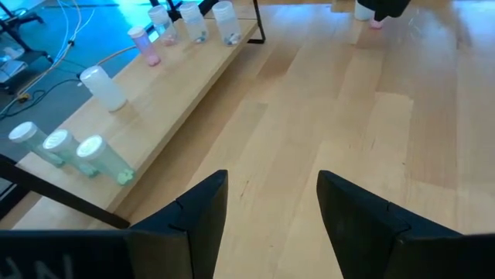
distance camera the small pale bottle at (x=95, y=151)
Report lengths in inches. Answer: Approximately 9.5 in
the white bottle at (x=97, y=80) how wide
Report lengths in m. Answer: Approximately 0.034 m
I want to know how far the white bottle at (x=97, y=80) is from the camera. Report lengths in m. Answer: Approximately 0.349 m
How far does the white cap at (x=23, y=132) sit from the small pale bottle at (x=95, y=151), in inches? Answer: Approximately 5.0 in
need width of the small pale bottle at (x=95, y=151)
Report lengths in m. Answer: Approximately 0.027 m
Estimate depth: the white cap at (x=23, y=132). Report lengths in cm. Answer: Approximately 28.9 cm
